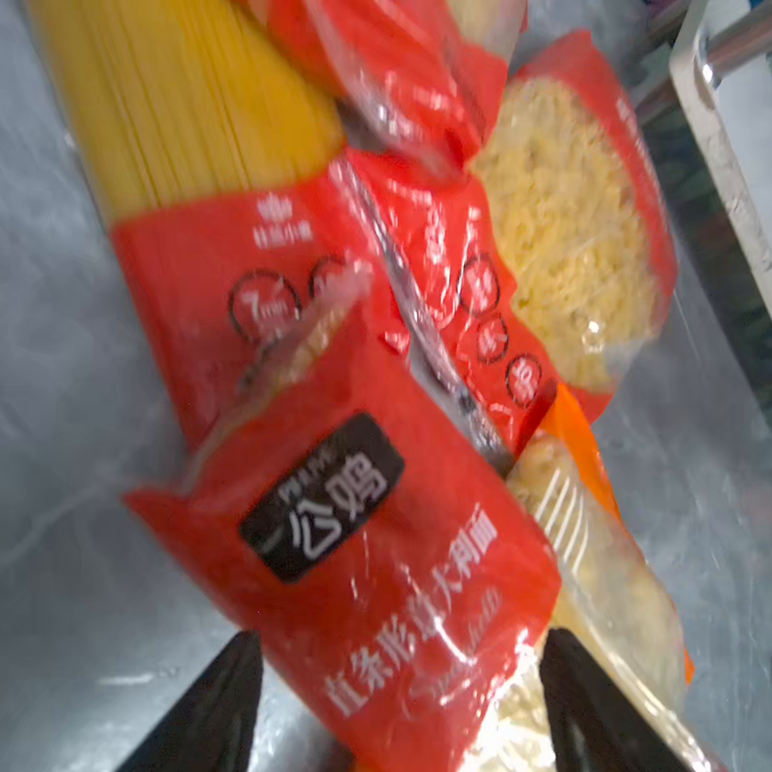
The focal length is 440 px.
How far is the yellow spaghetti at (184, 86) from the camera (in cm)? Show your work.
Actual span ≈ 6.4 cm
Edges: (66, 113), (288, 63)
Apparent span = √((288 − 66)² + (113 − 63)²) = 228 px
Distance = focal length × actual span / apparent span = 440 × 6.4 / 228 = 12.4 cm
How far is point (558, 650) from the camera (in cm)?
8.9
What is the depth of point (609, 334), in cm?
23.6
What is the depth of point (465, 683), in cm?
12.3
